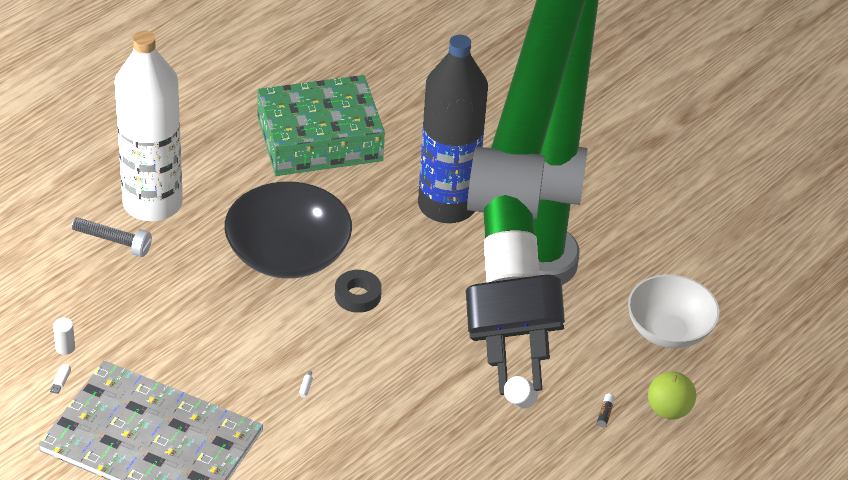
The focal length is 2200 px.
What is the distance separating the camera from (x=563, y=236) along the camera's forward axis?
3115mm

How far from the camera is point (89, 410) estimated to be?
9.611ft

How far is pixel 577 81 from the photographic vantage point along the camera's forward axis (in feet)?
9.704

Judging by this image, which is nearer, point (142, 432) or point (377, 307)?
point (142, 432)

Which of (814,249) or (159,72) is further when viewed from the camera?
(814,249)

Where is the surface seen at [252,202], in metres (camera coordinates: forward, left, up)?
(3.185, 0.248, 0.054)

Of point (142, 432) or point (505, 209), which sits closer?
point (505, 209)

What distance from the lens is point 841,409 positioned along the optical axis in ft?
9.889

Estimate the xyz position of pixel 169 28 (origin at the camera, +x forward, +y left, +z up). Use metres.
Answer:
(3.508, 0.406, 0.337)

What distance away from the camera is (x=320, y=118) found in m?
3.286

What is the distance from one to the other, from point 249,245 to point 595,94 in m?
0.637

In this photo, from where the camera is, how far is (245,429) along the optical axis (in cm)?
292.0

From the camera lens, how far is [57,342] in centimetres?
299.9

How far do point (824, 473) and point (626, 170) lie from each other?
617mm

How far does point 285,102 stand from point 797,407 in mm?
891

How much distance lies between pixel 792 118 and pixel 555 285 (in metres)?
0.922

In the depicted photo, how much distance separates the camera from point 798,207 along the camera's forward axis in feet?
10.796

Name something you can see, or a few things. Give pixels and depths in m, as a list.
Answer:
- battery (605,410): 2.973 m
- bolt (116,235): 3.144 m
